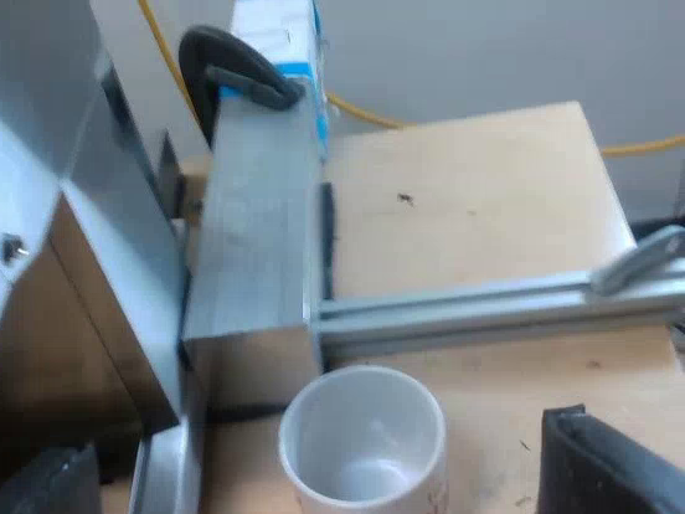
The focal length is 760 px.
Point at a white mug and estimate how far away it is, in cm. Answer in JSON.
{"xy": [362, 462], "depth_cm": 43.5}
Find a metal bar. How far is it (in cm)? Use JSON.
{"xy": [257, 236], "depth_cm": 50.5}
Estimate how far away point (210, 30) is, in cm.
61.9
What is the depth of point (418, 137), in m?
0.68
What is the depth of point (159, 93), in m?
1.15
